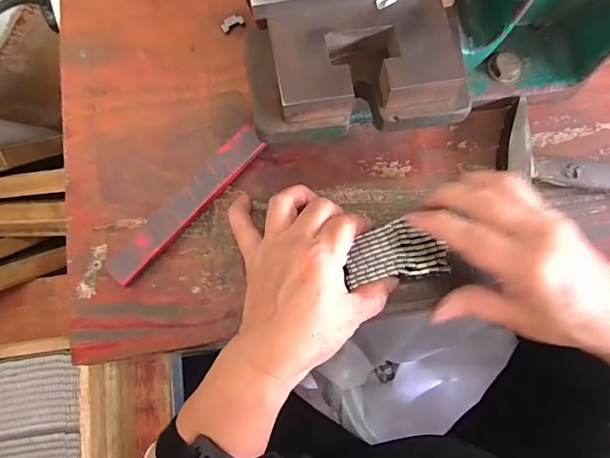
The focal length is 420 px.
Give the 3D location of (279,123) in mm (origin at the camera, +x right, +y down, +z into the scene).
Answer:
(-15, -62, 252)

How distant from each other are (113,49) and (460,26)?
10.88 inches

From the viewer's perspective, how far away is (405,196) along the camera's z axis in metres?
0.326

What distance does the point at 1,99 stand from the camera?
2.545 ft

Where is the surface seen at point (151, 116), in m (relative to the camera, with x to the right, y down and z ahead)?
(-0.123, -0.090, 0.344)

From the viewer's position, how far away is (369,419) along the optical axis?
768 millimetres

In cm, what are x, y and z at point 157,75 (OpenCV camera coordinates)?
(-12.3, -12.7, 35.6)

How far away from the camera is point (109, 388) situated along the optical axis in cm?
45.7

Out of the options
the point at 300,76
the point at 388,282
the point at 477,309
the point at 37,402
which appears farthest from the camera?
the point at 37,402

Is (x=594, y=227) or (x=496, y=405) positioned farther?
(x=496, y=405)

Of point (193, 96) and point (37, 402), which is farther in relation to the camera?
point (37, 402)

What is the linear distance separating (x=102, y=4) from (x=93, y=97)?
0.285 feet

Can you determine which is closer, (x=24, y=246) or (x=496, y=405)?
(x=496, y=405)

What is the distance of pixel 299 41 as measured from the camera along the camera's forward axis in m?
0.241

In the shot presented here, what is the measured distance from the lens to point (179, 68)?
35.7 centimetres

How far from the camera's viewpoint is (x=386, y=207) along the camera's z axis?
32.4 cm

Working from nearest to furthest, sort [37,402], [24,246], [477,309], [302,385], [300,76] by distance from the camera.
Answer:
1. [300,76]
2. [477,309]
3. [37,402]
4. [24,246]
5. [302,385]

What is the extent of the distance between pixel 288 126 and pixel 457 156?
156mm

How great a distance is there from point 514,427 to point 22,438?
22.06 inches

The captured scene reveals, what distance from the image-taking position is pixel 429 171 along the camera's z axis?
13.07 inches

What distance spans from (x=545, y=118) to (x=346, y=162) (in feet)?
0.553

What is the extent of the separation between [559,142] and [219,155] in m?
0.269

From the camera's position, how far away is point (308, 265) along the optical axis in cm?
25.0
